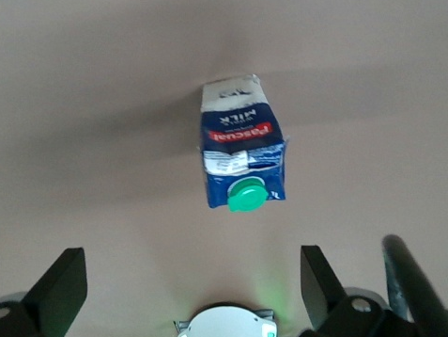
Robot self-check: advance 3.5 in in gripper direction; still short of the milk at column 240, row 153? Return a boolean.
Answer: True
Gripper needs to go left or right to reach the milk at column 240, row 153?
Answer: Relative to the end effector, the milk at column 240, row 153 falls on the right.
